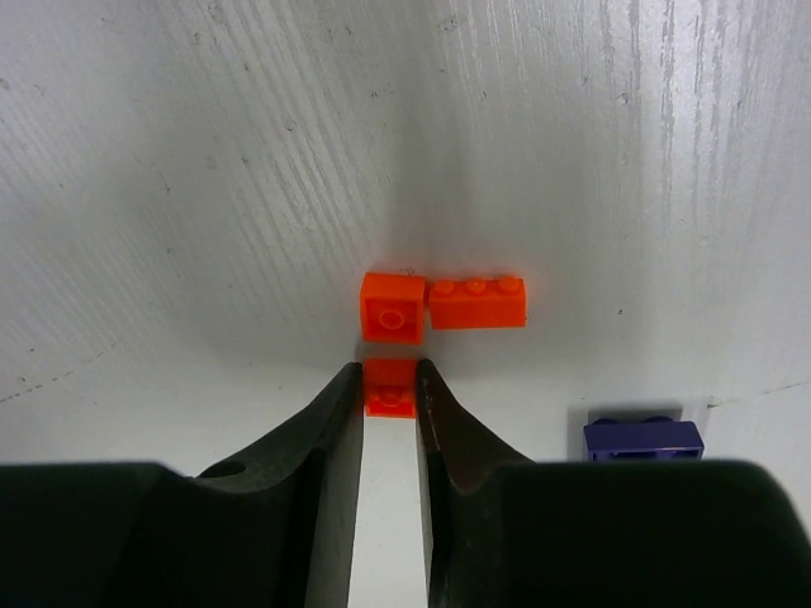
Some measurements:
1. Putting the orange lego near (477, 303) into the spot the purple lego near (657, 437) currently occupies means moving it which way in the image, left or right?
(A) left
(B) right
(B)
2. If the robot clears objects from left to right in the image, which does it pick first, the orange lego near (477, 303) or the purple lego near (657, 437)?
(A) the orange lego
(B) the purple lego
(A)
